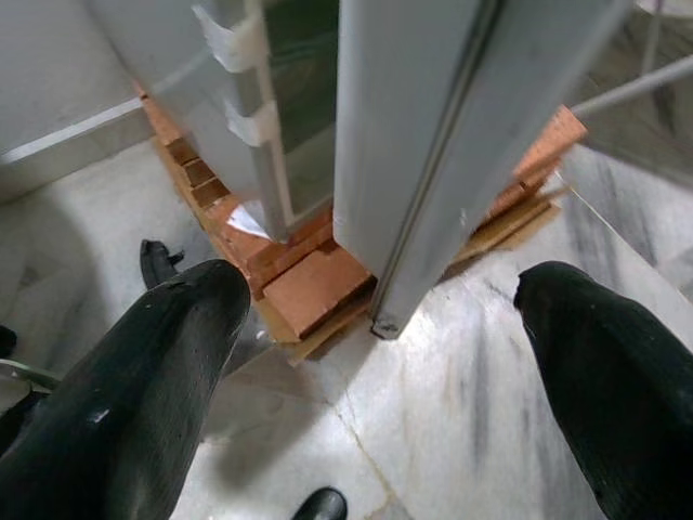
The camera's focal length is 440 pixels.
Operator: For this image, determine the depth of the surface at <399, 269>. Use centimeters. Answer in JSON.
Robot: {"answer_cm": 39.8}
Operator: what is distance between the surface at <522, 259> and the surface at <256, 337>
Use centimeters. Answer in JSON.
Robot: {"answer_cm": 49.1}
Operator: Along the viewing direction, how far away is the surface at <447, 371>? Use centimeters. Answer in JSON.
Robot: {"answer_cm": 71.7}
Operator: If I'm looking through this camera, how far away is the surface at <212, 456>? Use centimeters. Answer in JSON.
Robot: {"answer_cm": 64.9}
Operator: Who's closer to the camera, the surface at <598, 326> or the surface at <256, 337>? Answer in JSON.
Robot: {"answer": "surface at <598, 326>"}
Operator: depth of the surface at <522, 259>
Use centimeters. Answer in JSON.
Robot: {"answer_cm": 79.6}
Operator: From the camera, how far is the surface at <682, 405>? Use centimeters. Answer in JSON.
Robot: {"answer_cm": 5.8}
